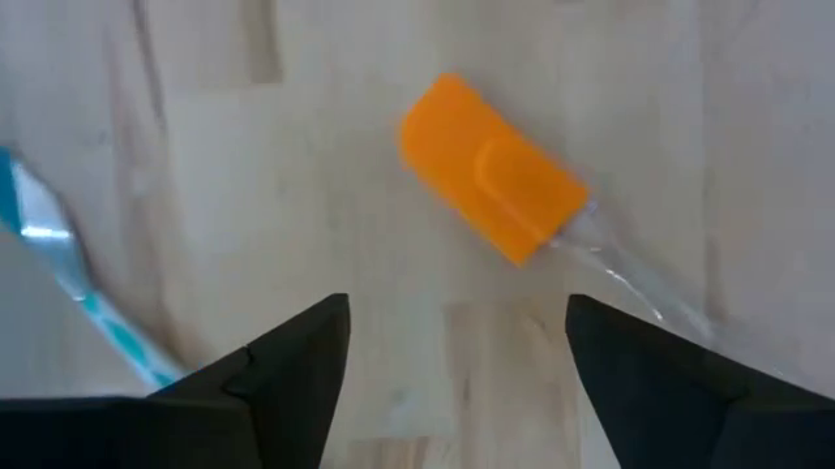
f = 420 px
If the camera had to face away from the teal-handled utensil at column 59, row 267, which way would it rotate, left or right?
right
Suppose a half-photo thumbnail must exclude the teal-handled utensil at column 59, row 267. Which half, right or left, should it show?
right
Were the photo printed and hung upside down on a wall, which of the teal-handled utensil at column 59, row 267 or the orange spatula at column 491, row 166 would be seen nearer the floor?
the orange spatula
